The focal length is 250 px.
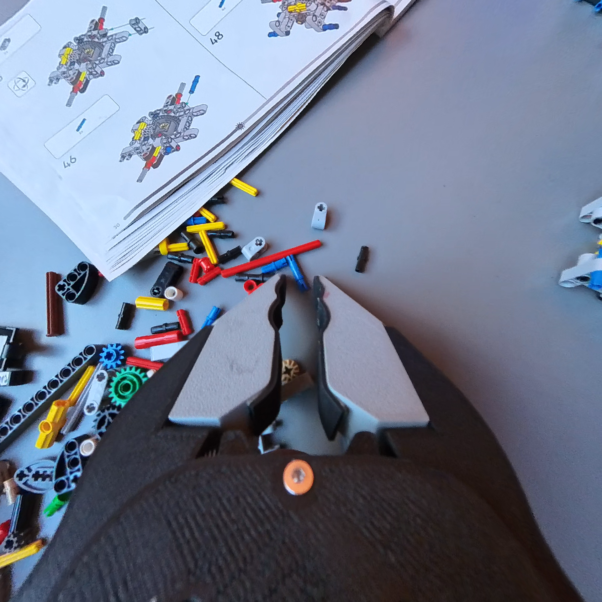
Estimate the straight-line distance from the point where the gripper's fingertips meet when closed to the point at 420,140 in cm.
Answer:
12.7

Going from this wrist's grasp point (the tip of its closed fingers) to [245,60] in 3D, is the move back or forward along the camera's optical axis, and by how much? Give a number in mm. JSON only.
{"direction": "forward", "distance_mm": 22}

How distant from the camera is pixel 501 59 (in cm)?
18.5

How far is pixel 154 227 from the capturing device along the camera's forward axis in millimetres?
155

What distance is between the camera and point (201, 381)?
0.074m

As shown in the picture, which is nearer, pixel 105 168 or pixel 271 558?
pixel 271 558

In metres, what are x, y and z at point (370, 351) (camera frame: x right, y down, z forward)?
(0.023, 0.017, 0.083)

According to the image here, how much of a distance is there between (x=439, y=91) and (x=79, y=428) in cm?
31.5

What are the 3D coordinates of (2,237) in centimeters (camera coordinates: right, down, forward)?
(-19.2, -4.1, 16.2)

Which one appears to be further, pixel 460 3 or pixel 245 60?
pixel 460 3

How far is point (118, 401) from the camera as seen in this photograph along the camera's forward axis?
0.448ft

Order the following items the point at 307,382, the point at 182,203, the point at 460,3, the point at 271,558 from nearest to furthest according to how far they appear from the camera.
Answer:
the point at 271,558 → the point at 307,382 → the point at 182,203 → the point at 460,3

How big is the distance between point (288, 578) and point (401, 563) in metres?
0.018

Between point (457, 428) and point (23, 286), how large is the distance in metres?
0.233

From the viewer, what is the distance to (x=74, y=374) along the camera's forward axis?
0.454ft

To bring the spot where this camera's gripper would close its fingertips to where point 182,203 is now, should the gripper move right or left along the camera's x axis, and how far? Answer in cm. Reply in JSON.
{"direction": "left", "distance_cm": 7.5}

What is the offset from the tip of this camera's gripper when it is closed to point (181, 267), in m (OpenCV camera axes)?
(-0.072, -0.005, 0.001)

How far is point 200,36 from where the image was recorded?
7.00 inches

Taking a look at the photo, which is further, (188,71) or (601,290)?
(188,71)

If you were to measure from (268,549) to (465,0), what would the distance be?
0.340m

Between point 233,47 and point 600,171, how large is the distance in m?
0.261

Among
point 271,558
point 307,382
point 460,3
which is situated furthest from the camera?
point 460,3

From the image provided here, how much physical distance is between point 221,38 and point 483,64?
0.189 m

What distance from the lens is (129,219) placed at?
154 millimetres

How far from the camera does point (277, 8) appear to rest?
17.6 cm

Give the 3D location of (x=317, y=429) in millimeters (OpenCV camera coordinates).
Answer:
(9, 71, 140)

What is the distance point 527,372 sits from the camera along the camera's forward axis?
144 mm
